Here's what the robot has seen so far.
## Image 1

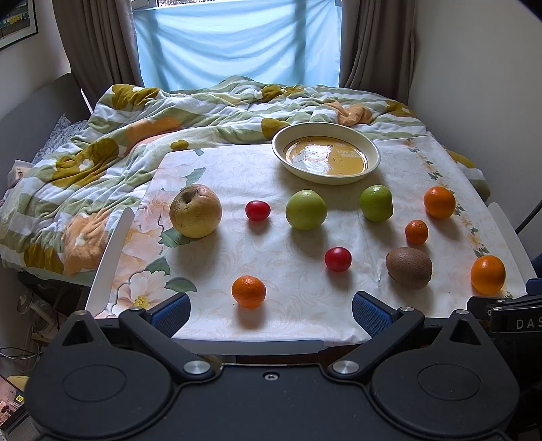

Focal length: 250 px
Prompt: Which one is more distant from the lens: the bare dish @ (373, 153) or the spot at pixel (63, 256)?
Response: I think the spot at pixel (63, 256).

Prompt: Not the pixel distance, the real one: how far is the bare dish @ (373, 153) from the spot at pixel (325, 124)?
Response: Approximately 124mm.

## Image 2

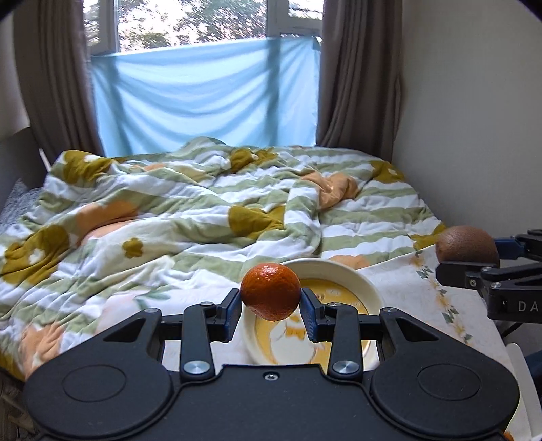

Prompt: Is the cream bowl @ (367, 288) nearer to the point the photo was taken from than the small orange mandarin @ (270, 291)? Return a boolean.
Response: false

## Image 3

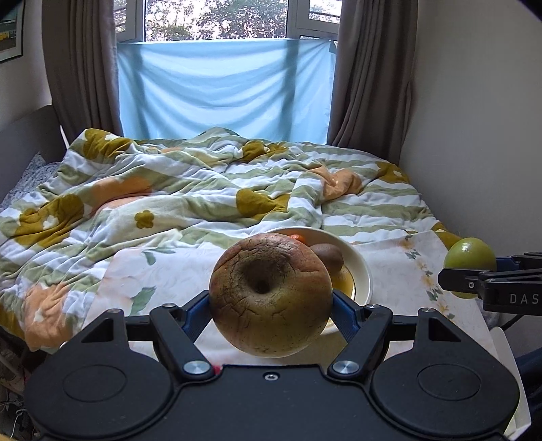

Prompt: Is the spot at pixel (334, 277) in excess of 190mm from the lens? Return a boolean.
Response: true

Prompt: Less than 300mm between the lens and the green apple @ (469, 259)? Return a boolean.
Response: true

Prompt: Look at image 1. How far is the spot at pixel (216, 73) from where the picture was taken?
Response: About 1349mm.

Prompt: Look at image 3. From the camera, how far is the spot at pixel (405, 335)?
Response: 88mm, roughly.

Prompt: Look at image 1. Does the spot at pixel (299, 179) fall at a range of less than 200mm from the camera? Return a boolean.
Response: false

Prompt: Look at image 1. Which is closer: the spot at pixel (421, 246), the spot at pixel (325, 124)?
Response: Should be the spot at pixel (421, 246).

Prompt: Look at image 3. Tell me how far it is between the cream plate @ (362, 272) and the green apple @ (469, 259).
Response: Approximately 219mm.

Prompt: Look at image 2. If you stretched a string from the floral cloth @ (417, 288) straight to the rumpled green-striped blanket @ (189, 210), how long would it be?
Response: Around 667mm, point to point.

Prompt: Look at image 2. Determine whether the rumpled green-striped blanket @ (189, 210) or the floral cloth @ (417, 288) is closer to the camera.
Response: Should be the floral cloth.

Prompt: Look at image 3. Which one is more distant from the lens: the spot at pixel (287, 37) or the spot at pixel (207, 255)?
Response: The spot at pixel (287, 37) is more distant.

